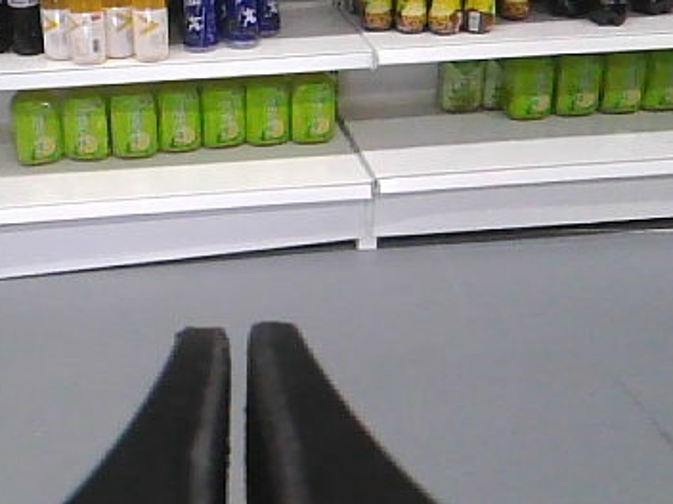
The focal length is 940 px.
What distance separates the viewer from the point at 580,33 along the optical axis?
1.939 meters

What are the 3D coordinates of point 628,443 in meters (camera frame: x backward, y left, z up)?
(-1.555, -0.439, -0.289)

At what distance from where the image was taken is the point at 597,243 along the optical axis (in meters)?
2.067

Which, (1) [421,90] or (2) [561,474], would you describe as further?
(1) [421,90]

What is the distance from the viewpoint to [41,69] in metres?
1.724

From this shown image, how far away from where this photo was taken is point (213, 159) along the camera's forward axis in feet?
6.504

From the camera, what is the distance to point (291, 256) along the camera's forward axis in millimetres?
1970

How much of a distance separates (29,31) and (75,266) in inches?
18.77

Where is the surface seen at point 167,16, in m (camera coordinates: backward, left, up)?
(-1.743, 0.318, 0.447)

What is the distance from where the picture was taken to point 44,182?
1882 millimetres

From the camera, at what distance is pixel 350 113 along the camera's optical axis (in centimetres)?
219.1

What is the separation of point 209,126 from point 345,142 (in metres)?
0.301

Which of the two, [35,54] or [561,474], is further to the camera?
[35,54]

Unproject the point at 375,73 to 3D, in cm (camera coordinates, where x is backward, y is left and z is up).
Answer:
(-216.3, -9.0, 40.9)

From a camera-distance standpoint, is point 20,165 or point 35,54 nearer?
point 35,54

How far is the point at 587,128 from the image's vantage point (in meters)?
2.152

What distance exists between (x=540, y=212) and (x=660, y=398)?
1.705ft

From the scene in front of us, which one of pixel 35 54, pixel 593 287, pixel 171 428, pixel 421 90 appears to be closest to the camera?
pixel 171 428

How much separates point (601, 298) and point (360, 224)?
1.563ft

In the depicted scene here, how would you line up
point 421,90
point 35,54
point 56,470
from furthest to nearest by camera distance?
point 421,90
point 35,54
point 56,470

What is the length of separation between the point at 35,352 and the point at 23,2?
0.662 m

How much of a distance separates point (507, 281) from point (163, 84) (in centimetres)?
79.5

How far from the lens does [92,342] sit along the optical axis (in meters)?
1.703
